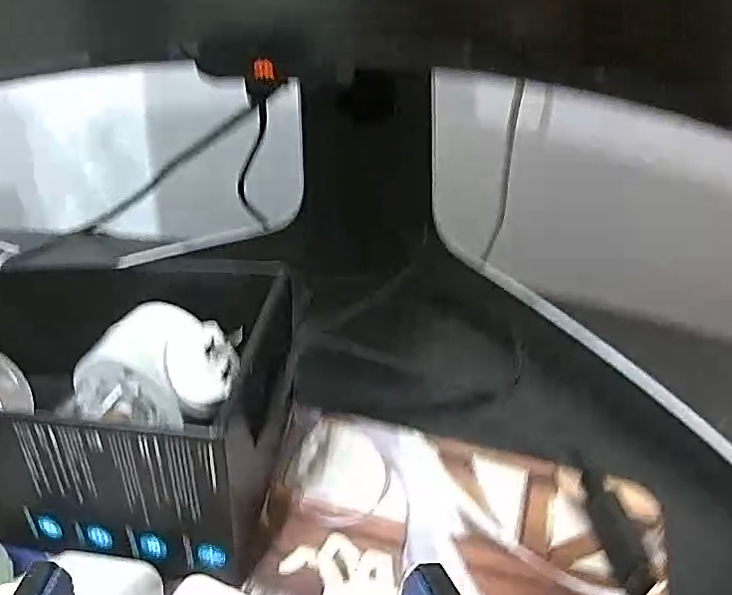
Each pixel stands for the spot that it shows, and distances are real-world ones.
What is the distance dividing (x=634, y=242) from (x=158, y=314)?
453mm

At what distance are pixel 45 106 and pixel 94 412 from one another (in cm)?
58.5

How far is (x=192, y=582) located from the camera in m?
0.164

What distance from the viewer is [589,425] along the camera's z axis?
0.304 m

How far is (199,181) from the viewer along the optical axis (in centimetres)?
65.2

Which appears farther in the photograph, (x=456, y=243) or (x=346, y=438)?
(x=456, y=243)

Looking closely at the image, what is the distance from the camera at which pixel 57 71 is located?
26.5 cm

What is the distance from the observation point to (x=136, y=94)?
2.045ft

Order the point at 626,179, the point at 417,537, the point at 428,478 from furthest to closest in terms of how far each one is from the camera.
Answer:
1. the point at 626,179
2. the point at 428,478
3. the point at 417,537

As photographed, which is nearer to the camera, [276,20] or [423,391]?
[276,20]

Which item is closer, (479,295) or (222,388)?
(222,388)

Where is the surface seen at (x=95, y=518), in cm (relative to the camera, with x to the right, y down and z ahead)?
(-9.2, 7.5, 18.5)

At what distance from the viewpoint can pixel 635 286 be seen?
0.554 metres

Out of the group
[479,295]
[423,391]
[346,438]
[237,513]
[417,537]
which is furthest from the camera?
[479,295]

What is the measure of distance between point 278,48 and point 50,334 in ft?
0.602

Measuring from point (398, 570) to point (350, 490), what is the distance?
0.046 meters

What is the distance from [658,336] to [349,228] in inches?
9.06

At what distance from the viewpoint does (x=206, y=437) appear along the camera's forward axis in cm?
16.5

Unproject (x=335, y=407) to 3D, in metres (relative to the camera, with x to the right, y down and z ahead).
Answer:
(-0.015, 0.054, 0.301)

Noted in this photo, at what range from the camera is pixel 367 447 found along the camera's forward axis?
0.274m

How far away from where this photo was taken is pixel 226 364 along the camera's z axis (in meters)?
0.238

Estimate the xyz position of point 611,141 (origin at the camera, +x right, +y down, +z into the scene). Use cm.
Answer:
(22.5, -14.7, 51.2)

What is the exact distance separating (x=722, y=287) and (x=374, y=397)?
41.8cm
